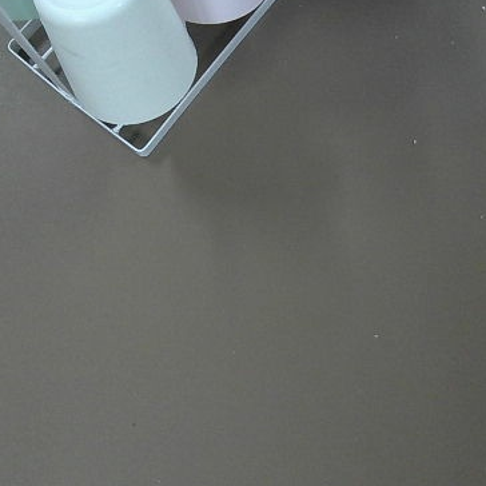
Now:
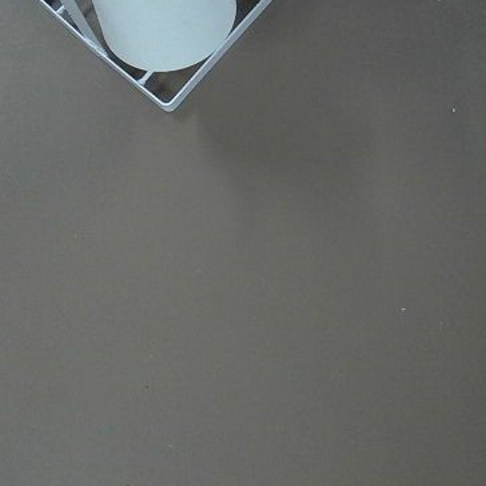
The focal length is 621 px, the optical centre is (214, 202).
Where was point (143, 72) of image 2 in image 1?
[114, 125]
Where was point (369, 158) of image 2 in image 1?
[337, 192]
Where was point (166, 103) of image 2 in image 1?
[140, 149]
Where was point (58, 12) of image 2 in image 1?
[33, 68]
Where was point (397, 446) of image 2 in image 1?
[378, 472]
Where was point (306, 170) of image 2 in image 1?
[278, 206]
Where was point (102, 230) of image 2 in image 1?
[85, 274]
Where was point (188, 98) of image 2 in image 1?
[161, 142]
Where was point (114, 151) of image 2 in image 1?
[93, 197]
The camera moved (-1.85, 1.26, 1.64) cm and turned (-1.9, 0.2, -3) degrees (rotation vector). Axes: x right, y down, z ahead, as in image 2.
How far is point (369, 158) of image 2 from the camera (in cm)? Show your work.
In image 1: (337, 192)
Lens distortion: small
With the camera's turn undone = (337, 192) rotated by (1.9, -0.2, 3) degrees = (336, 178)
Disparity in x = 336 − 369 = -33 px
Pixels from centre = 336 − 214 = 122 px
Depth = (focal length × move right − pixels from centre × move ahead) ÷ disparity = (621 × (-1.85) − 122 × 1.64) ÷ (-33) = (-1148.85 − 200.08) ÷ (-33) = -1348.93 ÷ (-33) = 40.9 cm
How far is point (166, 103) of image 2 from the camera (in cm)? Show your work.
In image 1: (140, 149)
Lens distortion: small
With the camera's turn undone = (140, 149) rotated by (1.9, -0.2, 3) degrees = (141, 124)
Disparity in x = 141 − 166 = -25 px
Pixels from centre = 141 − 214 = -73 px
Depth = (focal length × move right − pixels from centre × move ahead) ÷ disparity = (621 × (-1.85) − (-73) × 1.64) ÷ (-25) = (-1148.85 − (-119.72)) ÷ (-25) = -1029.13 ÷ (-25) = 41.2 cm
